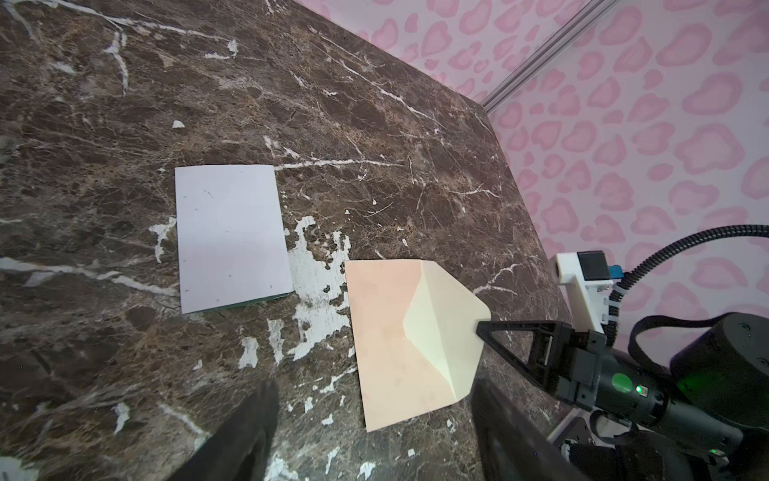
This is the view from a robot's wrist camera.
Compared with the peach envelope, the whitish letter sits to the left in the photo.
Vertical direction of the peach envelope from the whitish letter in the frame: down
